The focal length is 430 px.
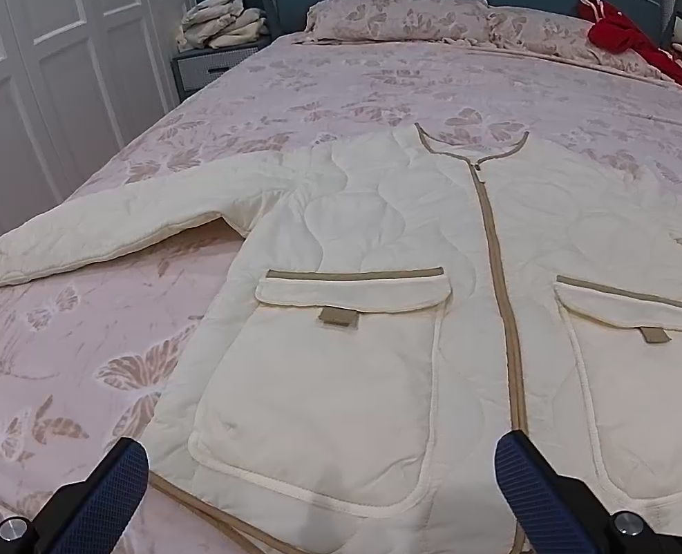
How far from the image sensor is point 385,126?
69.6 cm

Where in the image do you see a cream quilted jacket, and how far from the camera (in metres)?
(387,291), 0.332 metres

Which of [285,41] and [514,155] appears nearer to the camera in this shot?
[514,155]

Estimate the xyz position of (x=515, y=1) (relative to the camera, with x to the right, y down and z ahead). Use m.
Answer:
(0.739, -1.172, 1.410)

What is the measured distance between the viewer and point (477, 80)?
92.8 centimetres

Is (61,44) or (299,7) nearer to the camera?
(61,44)

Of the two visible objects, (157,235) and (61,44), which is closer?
(157,235)

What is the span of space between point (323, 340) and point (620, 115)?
948mm

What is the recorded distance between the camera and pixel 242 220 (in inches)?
16.97

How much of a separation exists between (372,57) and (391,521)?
1.22 metres

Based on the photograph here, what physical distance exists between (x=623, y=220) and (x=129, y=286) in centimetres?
54.5

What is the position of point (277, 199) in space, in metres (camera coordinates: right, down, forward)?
(-0.066, -0.081, 0.440)

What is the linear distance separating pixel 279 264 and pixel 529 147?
0.41 m

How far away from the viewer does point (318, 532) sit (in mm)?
201

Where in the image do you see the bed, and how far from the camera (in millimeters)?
(57, 347), 342 millimeters

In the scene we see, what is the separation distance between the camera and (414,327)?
30.1 centimetres

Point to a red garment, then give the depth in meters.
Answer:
(629, 36), 1.131 meters

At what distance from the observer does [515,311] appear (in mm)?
313

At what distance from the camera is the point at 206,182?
1.569 ft

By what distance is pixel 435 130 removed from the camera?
2.234 feet
